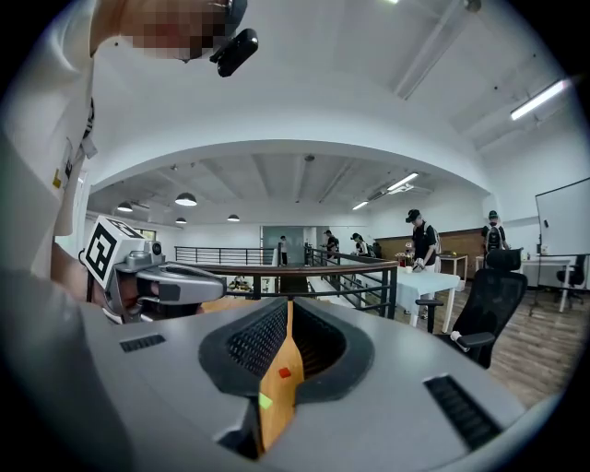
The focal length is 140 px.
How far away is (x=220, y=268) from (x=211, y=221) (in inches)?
247.89

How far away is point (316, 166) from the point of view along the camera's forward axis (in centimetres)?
391.9

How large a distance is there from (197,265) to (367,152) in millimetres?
2057

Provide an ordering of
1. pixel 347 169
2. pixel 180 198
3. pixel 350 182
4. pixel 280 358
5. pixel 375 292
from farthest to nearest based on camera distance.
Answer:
pixel 350 182 > pixel 347 169 > pixel 180 198 > pixel 375 292 > pixel 280 358

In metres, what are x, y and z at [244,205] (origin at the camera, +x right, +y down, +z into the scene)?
(-2.262, -1.279, 6.480)

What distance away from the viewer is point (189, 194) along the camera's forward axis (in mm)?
2843

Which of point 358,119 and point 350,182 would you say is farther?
point 350,182

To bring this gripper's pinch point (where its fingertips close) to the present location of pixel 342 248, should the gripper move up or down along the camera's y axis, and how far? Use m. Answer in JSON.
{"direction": "down", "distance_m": 0.756}

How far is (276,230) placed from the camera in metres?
6.79

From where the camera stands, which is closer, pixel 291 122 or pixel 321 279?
pixel 291 122

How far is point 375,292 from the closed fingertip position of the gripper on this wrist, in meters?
1.82

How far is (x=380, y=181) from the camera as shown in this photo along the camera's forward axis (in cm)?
426.6

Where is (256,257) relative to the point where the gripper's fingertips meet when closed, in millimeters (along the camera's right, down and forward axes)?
(-1722, 1242, 6623)

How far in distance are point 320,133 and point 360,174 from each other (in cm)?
357.2

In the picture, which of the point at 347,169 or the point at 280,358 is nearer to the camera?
the point at 280,358

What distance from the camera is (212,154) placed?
1.29 meters

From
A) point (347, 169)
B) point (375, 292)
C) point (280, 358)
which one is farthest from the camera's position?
point (347, 169)

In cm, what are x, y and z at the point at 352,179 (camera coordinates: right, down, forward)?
(210.8, -180.9, 442.8)

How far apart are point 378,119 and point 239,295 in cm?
246.2

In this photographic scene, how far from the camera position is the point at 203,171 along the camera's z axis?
3.88 meters

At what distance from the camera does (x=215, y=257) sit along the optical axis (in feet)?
21.85

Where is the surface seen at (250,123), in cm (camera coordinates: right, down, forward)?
(-41.8, -109.2, 117.7)

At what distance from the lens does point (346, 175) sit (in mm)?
4192

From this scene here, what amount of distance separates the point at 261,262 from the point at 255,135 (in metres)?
6.17

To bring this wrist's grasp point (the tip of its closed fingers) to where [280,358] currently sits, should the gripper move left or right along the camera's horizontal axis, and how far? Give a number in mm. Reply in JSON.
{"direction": "left", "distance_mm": 35}

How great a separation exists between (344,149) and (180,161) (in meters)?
1.88

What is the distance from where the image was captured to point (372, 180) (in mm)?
4298
